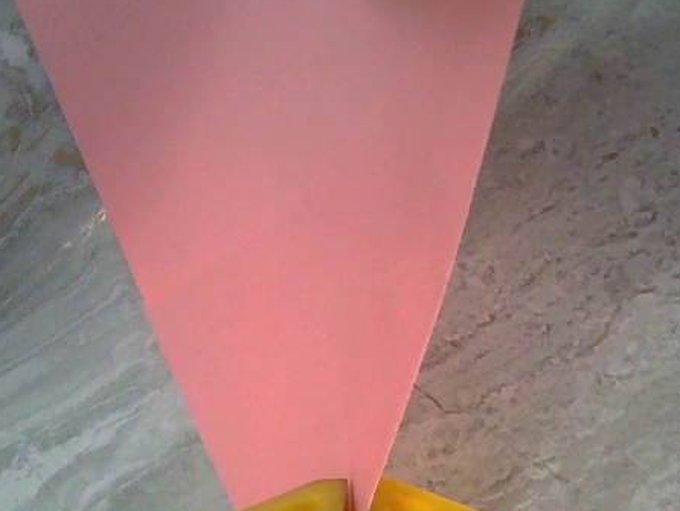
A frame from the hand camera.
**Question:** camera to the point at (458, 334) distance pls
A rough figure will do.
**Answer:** approx. 11 centimeters

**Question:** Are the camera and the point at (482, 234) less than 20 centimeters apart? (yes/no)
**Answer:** yes

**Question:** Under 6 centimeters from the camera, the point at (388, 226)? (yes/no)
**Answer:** no

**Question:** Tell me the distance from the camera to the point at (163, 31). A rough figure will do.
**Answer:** approx. 13 centimeters

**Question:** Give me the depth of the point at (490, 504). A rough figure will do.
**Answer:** approx. 11 centimeters

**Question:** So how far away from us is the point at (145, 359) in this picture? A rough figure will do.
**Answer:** approx. 12 centimeters

